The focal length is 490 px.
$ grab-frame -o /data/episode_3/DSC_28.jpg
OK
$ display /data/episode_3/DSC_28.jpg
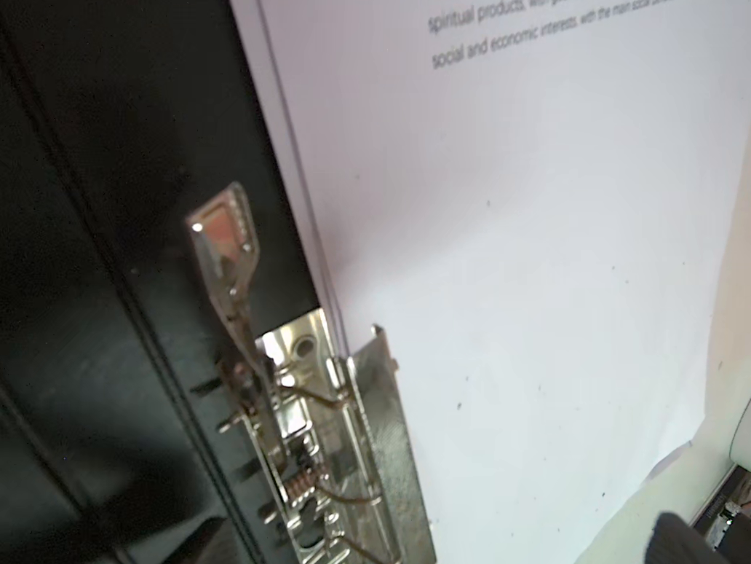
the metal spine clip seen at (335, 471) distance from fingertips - 3 cm
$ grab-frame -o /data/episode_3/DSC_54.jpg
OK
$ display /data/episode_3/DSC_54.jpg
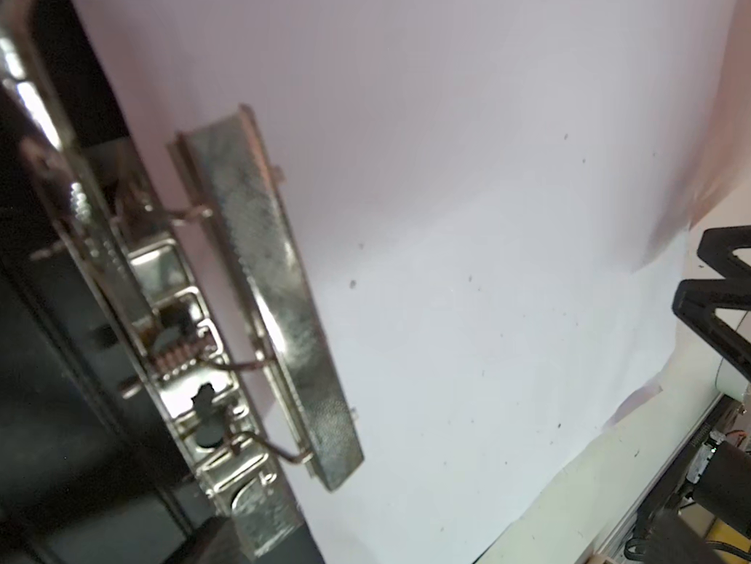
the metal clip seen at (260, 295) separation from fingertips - 6 cm
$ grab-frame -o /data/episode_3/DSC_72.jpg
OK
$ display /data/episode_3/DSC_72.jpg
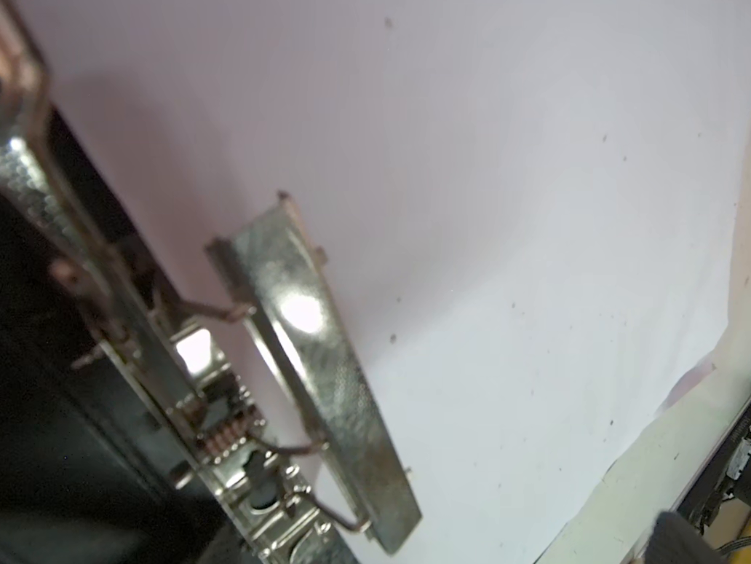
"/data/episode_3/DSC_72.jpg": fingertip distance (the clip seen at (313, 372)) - 5 cm
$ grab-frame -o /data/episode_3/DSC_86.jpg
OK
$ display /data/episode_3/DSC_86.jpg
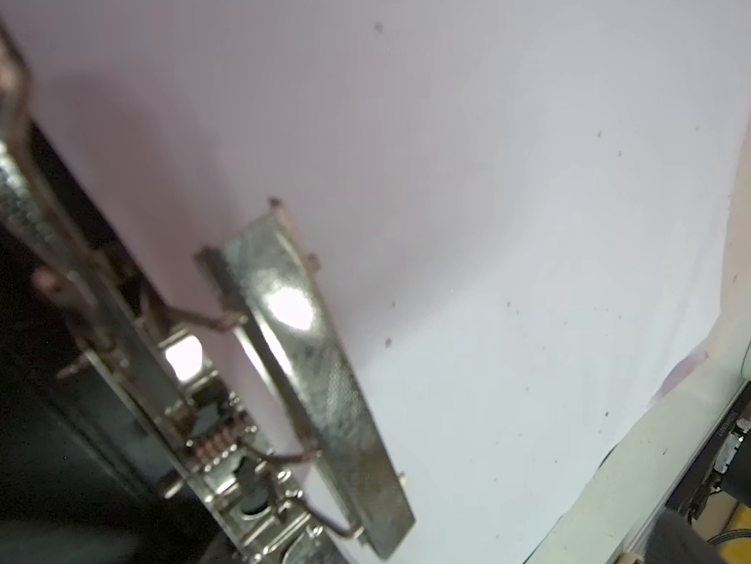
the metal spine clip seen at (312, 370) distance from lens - 7 cm
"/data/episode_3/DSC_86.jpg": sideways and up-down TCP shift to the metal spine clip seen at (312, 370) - Left by 2 cm, up by 5 cm
